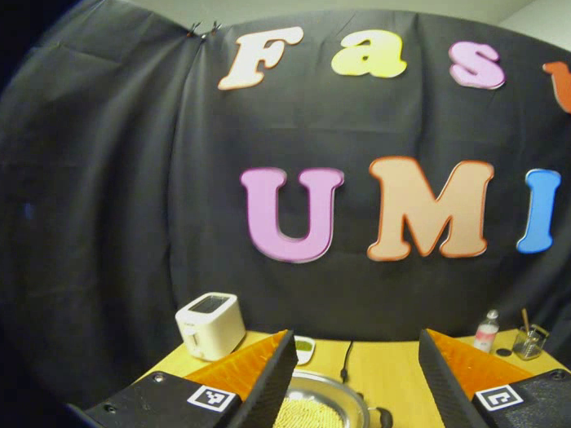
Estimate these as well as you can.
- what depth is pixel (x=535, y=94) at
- 18.1 in.
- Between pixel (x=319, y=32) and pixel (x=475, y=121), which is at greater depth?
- Pixel (x=319, y=32).
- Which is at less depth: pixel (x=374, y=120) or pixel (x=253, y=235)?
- Pixel (x=374, y=120).
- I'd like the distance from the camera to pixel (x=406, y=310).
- 25.5 in.
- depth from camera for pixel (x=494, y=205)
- 21.6 in.
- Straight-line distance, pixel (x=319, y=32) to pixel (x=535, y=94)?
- 30.2 in.
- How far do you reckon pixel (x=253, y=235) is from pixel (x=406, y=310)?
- 20.2 in.
